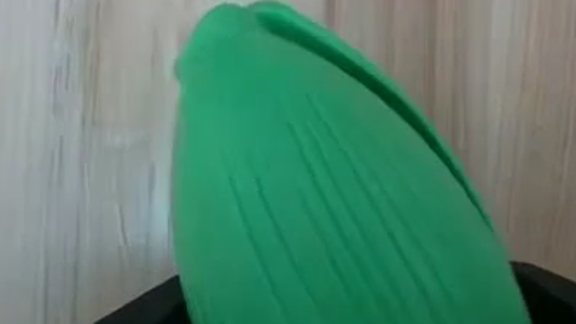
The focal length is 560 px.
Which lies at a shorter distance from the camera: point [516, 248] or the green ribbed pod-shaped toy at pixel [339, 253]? The green ribbed pod-shaped toy at pixel [339, 253]
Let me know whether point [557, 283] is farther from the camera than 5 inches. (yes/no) No
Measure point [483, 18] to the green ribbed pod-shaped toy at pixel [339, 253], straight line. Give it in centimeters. 6.4 centimeters
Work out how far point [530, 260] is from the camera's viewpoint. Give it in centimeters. 10.5 centimeters
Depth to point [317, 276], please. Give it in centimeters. 7.0 centimeters
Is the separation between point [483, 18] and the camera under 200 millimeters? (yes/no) Yes
